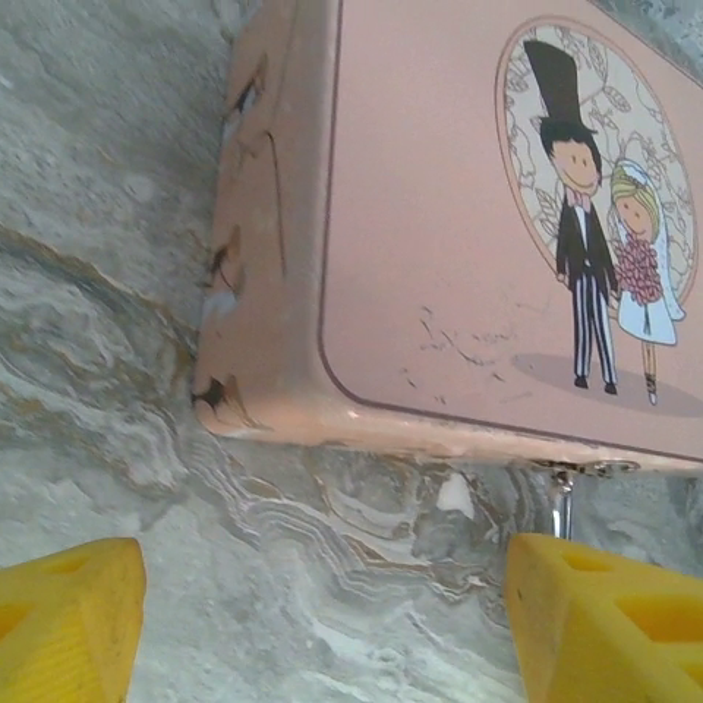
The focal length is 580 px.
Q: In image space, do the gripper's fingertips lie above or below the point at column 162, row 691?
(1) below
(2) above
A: 2
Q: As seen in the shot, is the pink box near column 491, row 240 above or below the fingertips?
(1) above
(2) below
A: 1
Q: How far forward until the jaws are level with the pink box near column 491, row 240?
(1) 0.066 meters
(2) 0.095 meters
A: 2
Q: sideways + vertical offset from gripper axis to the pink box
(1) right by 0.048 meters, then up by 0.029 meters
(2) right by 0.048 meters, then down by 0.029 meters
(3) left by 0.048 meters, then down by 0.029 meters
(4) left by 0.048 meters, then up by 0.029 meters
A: 1
